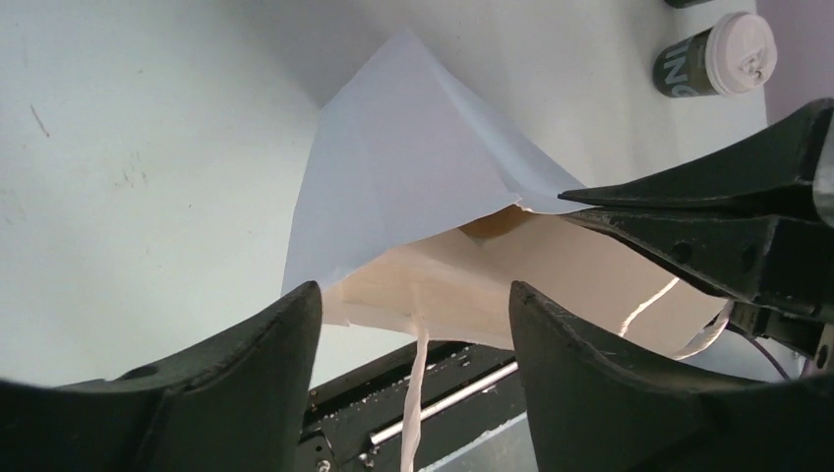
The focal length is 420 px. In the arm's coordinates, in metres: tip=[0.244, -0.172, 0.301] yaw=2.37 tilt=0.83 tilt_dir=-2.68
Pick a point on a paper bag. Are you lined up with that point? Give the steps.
Paper bag: at (442, 152)
Where the gripper would land if lowered vertically: (315, 226)
Gap right in the picture ≈ 0.035 m
Gap up in the picture ≈ 0.053 m
Picture right, in the arm's axes = (cos(yaw), sin(yaw)) = (cos(2.37), sin(2.37)) = (-0.717, 0.697)
Picture up, in the arm's axes = (-sin(yaw), cos(yaw)) = (-0.697, -0.717)
Move = gap right · picture right + gap up · picture up = 0.035 · (-0.717, 0.697) + 0.053 · (-0.697, -0.717) = (-0.062, -0.014) m
Goal = tip + move = (0.244, -0.172) + (-0.062, -0.014) = (0.182, -0.186) m
Length of the move = √((-0.062)² + (-0.014)²) = 0.064 m
Lined up (within 0.02 m)? 0.064 ≥ 0.02, so no
